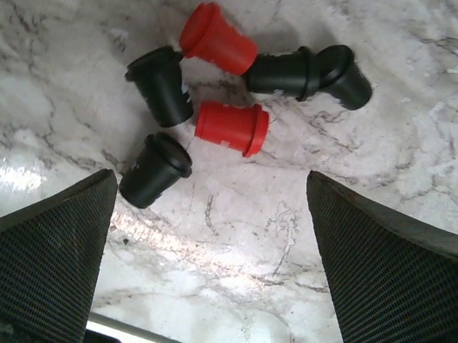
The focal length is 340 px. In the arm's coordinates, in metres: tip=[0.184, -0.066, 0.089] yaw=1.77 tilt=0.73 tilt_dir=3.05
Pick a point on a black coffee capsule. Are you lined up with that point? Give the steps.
Black coffee capsule: pixel (163, 161)
Spot straight below the gripper: (178, 148)
Gap right in the image: about -0.010 m
Gap up in the image: about -0.005 m
Image right, in the arm's axes = (cos(yaw), sin(yaw)) = (cos(1.77), sin(1.77)) = (-0.198, 0.980)
Image up, in the arm's axes = (-sin(yaw), cos(yaw)) = (-0.980, -0.198)
Move = gap right * image right + gap up * image up = -0.010 * (-0.198, 0.980) + (-0.005) * (-0.980, -0.198) = (0.007, -0.009) m
Target = tip + move = (0.184, -0.066) + (0.007, -0.009) = (0.191, -0.075) m
Distance to move = sqrt(0.007^2 + (-0.009)^2) = 0.011 m
Lined up (within 0.02 m)? 0.011 < 0.02, so yes
